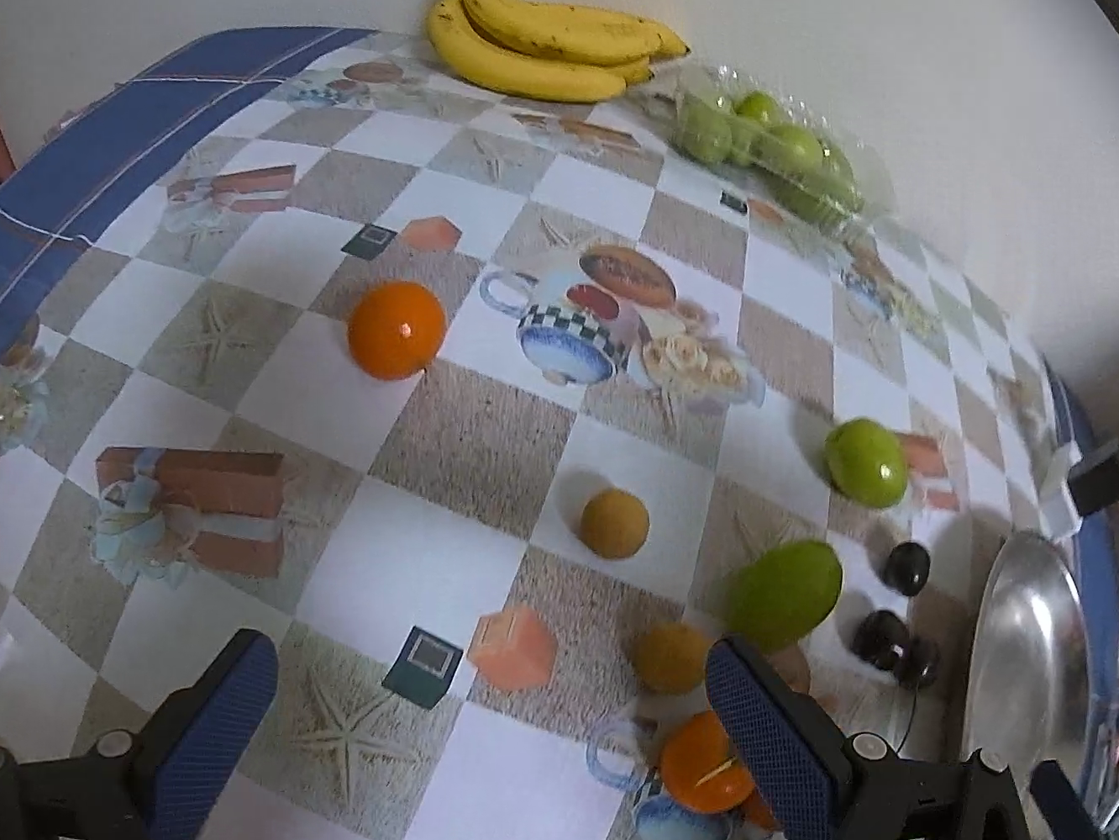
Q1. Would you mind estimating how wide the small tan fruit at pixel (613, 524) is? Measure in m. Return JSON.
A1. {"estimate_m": 0.025}

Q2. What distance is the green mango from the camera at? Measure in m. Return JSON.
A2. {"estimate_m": 0.158}

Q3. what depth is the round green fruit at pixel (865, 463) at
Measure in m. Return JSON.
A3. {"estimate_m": 0.186}

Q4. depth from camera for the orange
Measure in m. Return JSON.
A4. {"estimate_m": 0.135}

